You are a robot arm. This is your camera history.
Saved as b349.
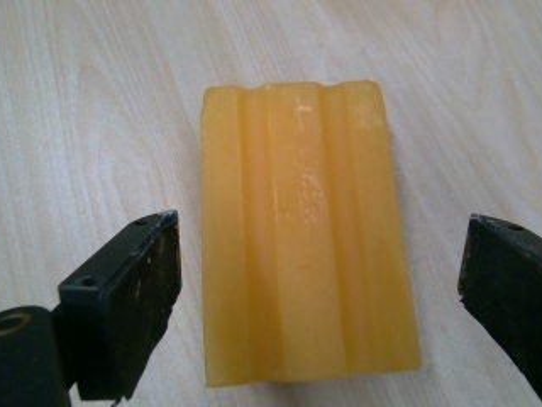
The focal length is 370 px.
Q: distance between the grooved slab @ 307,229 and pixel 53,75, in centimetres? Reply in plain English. Somewhere around 14.5 centimetres.
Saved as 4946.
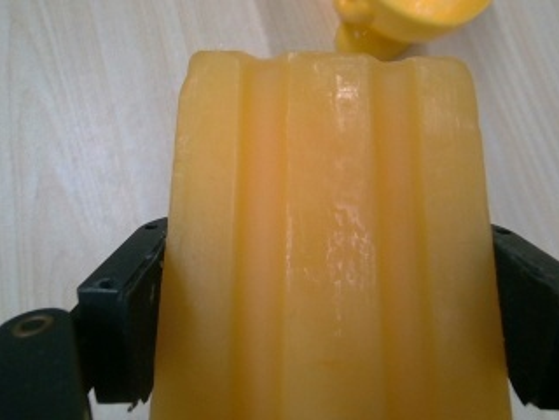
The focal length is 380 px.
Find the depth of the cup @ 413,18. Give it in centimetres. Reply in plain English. I'd estimate 13.6 centimetres.
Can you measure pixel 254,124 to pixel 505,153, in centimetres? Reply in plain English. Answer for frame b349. The distance is about 11.9 centimetres.
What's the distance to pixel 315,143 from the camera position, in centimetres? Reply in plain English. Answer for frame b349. About 13.7 centimetres from the camera.
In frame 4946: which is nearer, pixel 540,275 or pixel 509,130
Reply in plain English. Pixel 540,275, by the look of it.
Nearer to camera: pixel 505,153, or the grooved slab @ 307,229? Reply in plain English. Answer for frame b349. Closer: the grooved slab @ 307,229
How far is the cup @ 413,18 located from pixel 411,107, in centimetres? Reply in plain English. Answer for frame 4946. approx 7.4 centimetres
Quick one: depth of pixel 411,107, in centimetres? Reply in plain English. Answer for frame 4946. That's 8.2 centimetres.
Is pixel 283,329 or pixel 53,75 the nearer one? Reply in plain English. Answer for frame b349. Pixel 283,329 sits closer.
